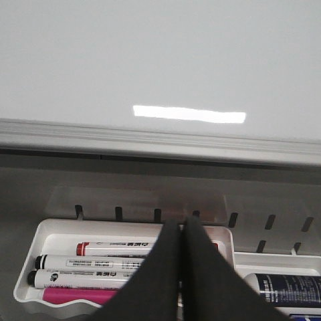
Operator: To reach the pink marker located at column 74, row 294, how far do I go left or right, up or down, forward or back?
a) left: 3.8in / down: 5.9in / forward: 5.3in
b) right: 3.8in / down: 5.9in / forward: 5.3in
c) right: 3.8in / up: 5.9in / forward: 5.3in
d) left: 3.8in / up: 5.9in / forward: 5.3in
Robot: a)
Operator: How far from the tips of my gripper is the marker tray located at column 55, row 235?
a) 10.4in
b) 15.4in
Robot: a)
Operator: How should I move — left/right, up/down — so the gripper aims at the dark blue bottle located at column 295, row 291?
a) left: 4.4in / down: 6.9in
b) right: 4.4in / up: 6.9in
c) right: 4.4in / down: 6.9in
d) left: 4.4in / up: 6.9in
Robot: c)
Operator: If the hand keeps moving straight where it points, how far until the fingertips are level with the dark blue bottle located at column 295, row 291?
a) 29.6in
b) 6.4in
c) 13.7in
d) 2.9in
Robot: b)
